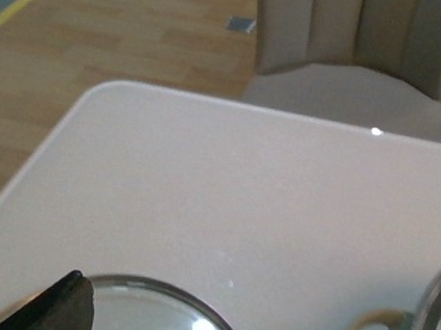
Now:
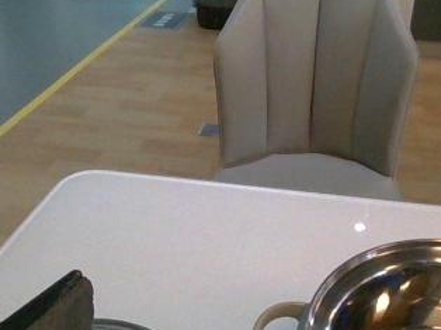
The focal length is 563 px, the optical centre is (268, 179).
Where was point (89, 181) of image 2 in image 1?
[119, 94]
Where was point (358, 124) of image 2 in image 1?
[412, 39]
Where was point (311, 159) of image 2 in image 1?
[353, 73]
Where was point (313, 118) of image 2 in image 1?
[361, 27]
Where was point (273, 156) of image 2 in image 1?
[312, 66]
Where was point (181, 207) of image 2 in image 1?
[225, 135]
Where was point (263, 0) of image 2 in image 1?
out of view
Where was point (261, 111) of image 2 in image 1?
[305, 15]
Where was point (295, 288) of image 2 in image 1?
[357, 250]
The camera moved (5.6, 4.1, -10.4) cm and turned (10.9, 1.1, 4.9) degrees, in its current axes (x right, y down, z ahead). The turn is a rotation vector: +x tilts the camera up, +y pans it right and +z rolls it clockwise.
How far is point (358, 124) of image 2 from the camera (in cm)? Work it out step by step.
In image 1: (412, 39)
Lens distortion: small
Corrected for the turn = (412, 39) rotated by (-10.9, -1.1, -4.9) degrees = (389, 138)
Disparity in x = 389 - 358 = 31 px
Pixels from centre = 389 - 268 = 121 px
Depth = (focal length · move right - pixels from centre · move ahead) / disparity = (563 · 5.6 - 121 · (-10.4)) / 31 = (3152.8 - (-1258.4)) / 31 = 4411.2 / 31 = 142.3 cm
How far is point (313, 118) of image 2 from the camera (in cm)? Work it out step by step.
In image 1: (361, 27)
Lens distortion: small
Corrected for the turn = (361, 27) rotated by (-10.9, -1.1, -4.9) degrees = (339, 131)
Disparity in x = 339 - 313 = 26 px
Pixels from centre = 339 - 268 = 71 px
Depth = (focal length · move right - pixels from centre · move ahead) / disparity = (563 · 5.6 - 71 · (-10.4)) / 26 = (3152.8 - (-738.4)) / 26 = 3891.2 / 26 = 149.7 cm
